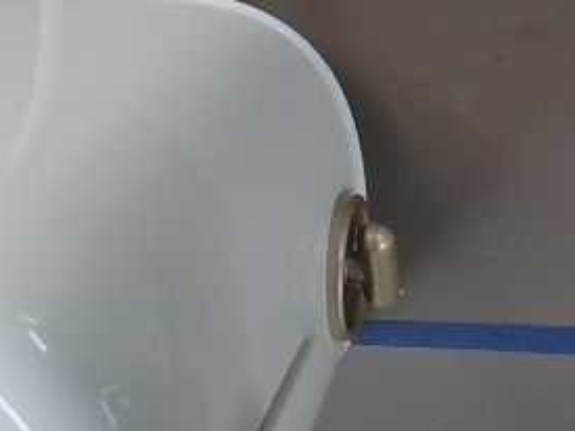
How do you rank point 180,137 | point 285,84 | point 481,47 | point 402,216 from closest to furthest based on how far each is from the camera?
point 180,137
point 285,84
point 481,47
point 402,216

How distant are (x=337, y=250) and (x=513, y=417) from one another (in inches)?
4.35

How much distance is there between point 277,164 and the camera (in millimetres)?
224

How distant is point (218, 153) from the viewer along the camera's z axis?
8.11 inches

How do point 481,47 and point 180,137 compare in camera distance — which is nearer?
point 180,137

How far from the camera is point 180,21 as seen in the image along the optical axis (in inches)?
9.60

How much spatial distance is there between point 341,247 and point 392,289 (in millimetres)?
21

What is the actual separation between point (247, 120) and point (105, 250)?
0.209 ft

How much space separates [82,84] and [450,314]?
5.87 inches

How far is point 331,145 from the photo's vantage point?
0.252 meters

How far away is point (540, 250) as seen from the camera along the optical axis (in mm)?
288

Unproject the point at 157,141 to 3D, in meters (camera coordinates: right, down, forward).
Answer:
(-0.026, -0.015, 0.195)

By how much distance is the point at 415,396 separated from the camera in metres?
0.323

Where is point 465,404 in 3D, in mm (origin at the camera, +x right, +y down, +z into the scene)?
(57, 61, 319)

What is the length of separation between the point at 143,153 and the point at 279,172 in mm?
43

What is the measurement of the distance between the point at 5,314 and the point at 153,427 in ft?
0.108

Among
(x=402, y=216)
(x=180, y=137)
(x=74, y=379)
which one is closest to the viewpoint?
(x=74, y=379)

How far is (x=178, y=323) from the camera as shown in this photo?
17.6 centimetres

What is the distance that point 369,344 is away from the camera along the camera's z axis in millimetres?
318

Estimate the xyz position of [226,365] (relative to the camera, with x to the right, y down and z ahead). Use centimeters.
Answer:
(-1.2, 2.9, 18.9)

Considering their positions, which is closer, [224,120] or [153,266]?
[153,266]

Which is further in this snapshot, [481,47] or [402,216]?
[402,216]

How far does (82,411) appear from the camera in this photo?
153 mm
